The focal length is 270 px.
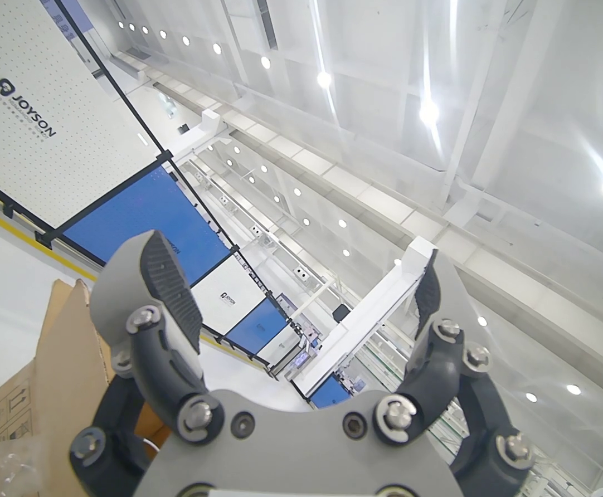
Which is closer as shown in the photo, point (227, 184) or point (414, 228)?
point (414, 228)

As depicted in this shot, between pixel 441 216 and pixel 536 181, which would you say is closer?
pixel 536 181

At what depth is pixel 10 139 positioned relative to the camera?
1469 mm

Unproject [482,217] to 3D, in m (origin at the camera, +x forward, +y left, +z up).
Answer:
(8.245, -5.718, 0.988)

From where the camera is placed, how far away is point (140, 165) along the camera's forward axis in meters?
2.076

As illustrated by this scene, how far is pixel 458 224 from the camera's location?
808.4 cm

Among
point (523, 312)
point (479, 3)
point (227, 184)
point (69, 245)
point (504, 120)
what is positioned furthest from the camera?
point (227, 184)

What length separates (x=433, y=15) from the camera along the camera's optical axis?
5.823 m

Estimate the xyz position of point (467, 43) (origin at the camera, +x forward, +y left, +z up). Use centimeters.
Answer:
(571.0, -387.0, 478.4)

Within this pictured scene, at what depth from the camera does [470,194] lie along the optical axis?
26.317ft

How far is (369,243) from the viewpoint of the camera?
33.787 ft

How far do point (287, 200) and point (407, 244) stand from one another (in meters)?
5.730

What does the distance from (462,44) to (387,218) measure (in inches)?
195.33

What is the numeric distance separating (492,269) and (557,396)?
15.317 feet

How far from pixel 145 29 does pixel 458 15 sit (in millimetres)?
15725

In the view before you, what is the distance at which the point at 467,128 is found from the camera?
6739 mm

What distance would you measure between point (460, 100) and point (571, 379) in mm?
8360

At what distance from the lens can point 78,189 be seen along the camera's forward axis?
1878 millimetres

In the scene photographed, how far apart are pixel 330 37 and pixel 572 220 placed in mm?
8568

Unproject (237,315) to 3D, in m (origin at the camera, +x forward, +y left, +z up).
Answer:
(4.202, 1.002, -1.045)

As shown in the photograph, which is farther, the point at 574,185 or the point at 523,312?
the point at 523,312

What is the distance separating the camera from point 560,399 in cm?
759.6

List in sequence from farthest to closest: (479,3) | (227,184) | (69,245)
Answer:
(227,184) → (479,3) → (69,245)
